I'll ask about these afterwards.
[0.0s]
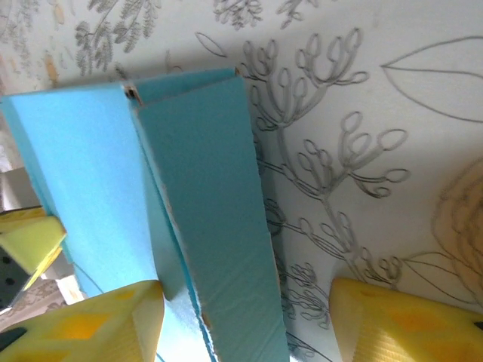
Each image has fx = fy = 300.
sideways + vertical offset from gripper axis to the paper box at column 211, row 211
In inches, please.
Left 0.4 inches, then up 1.4 inches
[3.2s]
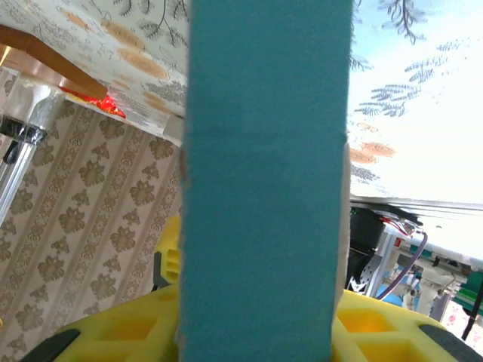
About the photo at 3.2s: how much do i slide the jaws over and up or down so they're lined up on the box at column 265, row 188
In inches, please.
Right 0.1 inches, then up 1.9 inches
